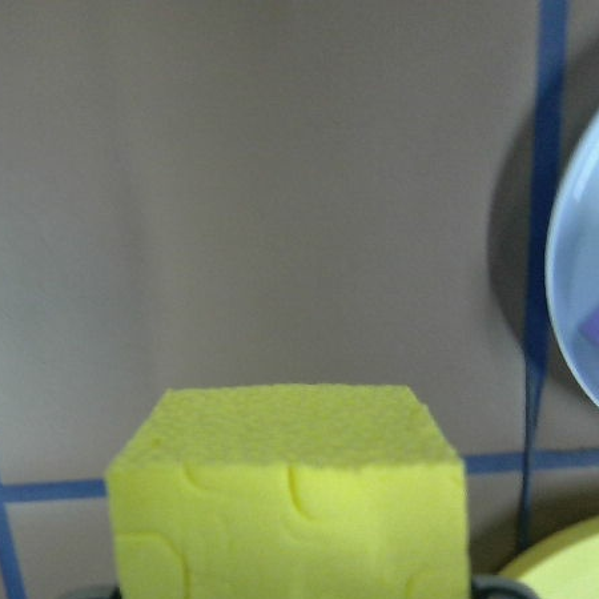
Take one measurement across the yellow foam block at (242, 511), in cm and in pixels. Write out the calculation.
True size ≈ 5.6 cm
Opposite edges: (109, 511), (466, 511)
Apparent size = 466 - 109 = 357 px
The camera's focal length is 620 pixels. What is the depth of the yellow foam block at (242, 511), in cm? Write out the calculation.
Distance = focal length · true size / apparent size = 620 · 5.6 / 357 = 9.7 cm
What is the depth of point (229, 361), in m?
0.263
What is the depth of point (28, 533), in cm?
29.5
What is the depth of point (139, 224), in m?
0.247
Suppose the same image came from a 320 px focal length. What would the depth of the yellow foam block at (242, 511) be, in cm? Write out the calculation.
Distance = focal length · true size / apparent size = 320 · 5.6 / 357 = 5.0 cm
